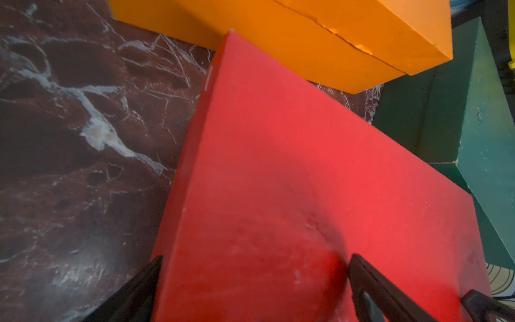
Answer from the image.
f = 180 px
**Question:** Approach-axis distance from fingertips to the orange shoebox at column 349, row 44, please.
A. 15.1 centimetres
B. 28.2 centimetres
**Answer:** A. 15.1 centimetres

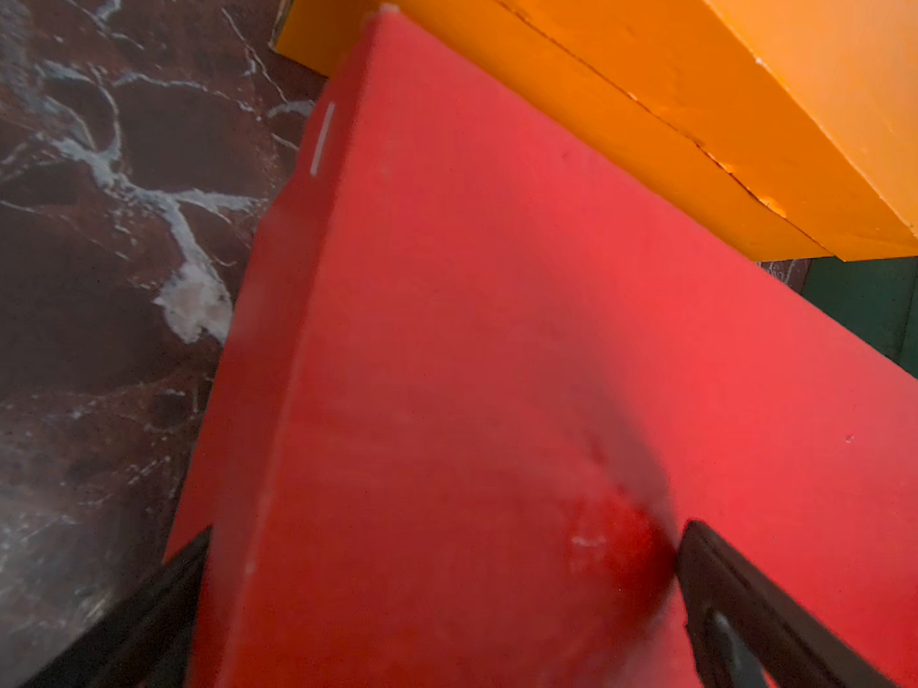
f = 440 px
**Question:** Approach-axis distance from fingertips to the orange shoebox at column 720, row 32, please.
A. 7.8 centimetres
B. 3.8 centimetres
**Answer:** A. 7.8 centimetres

